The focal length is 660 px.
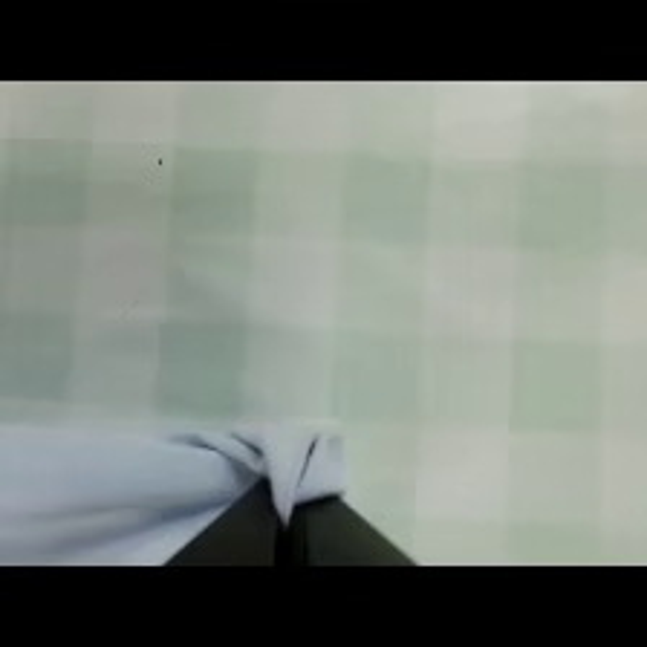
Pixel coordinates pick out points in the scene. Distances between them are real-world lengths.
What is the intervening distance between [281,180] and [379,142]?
0.049m

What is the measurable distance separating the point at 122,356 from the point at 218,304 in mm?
50

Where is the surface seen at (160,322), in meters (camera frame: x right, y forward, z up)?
(-0.056, 0.308, 0.018)

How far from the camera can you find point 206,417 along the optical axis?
30.4 centimetres

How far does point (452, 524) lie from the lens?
0.293 meters

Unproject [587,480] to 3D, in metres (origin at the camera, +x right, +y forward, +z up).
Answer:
(0.137, 0.296, -0.054)

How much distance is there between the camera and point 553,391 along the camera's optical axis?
0.983 feet

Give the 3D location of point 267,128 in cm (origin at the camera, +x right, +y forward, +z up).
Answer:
(-0.7, 31.2, 11.0)

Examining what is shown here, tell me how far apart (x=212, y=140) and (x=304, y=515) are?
21.0 cm

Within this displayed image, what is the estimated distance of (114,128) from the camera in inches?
12.36

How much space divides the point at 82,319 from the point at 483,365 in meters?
0.186

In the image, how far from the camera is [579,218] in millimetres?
306

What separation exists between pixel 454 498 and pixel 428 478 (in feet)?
0.046

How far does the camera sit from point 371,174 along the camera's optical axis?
0.309 m

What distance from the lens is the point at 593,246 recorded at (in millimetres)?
304

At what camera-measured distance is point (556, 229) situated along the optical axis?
30.5 cm

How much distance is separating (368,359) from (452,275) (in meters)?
0.055

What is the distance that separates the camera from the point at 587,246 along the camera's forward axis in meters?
0.304
